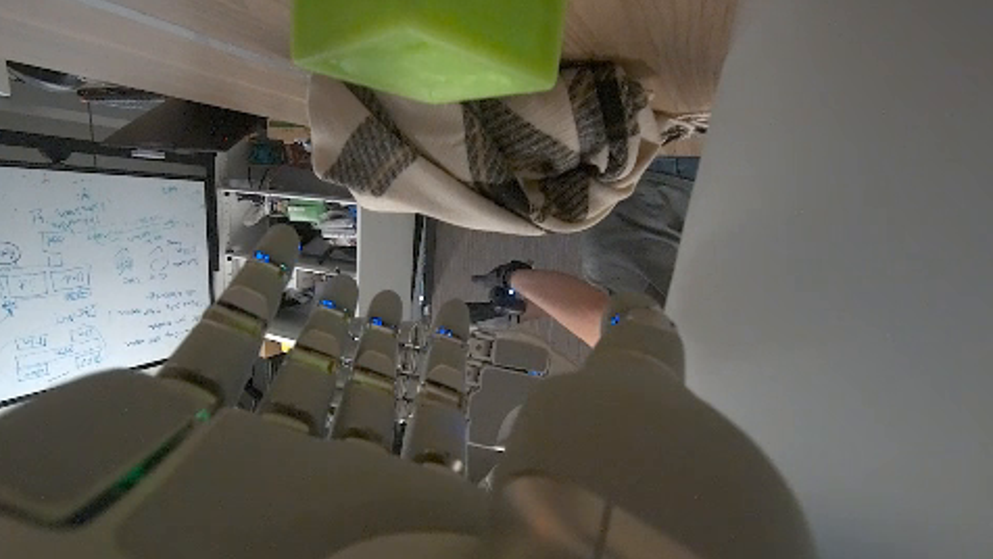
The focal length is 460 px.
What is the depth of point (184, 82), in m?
0.456
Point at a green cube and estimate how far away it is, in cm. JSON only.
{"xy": [428, 17], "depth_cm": 9.9}
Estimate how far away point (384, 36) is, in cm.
10.3
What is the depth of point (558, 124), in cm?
30.5
